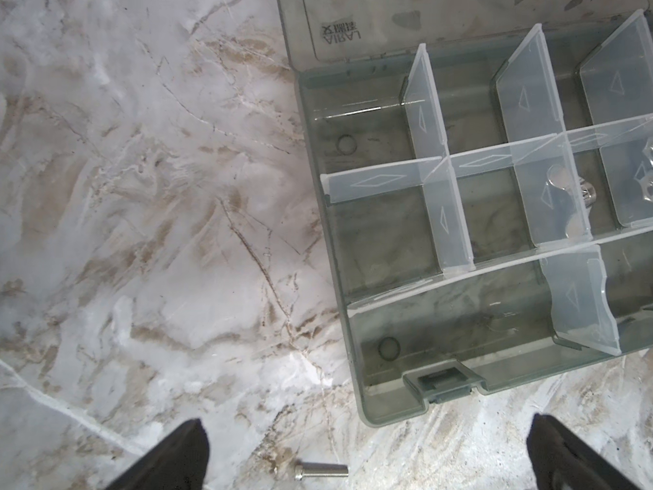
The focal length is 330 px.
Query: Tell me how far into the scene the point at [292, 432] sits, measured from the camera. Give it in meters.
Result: 0.224
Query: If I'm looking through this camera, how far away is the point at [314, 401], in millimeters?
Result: 226
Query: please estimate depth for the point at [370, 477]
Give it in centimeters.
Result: 21.8
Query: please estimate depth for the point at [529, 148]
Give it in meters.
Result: 0.192
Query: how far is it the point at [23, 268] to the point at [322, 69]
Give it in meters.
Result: 0.230
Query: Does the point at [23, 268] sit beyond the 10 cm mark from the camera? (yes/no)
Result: yes
